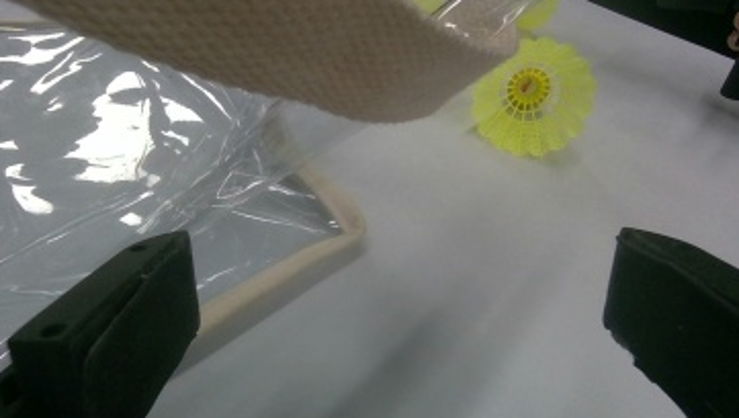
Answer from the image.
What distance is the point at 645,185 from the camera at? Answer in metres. 0.276
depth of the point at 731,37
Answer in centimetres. 36.0
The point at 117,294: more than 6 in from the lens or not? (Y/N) N
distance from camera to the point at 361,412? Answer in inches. 5.4
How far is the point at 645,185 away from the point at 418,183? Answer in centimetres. 15.2
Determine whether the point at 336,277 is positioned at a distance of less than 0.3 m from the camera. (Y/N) Y
